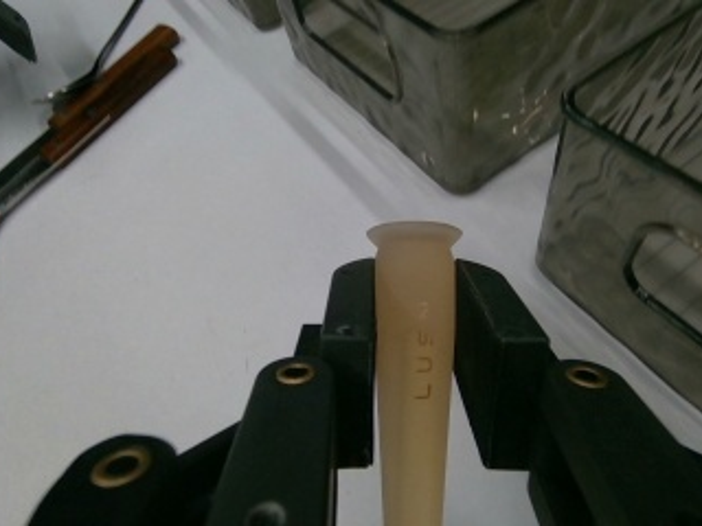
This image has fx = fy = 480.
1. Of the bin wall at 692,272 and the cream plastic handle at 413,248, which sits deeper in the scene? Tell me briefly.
Looks like the bin wall.
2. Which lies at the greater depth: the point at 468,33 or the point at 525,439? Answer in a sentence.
That would be the point at 468,33.
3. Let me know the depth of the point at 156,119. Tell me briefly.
27.5 centimetres from the camera.
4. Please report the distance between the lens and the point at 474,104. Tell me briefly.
Roughly 16.4 centimetres.
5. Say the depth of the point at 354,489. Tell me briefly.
Around 15.0 centimetres.
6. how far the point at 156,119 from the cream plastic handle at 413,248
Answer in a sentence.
It comes to 23.2 centimetres.
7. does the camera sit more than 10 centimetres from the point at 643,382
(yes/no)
Yes
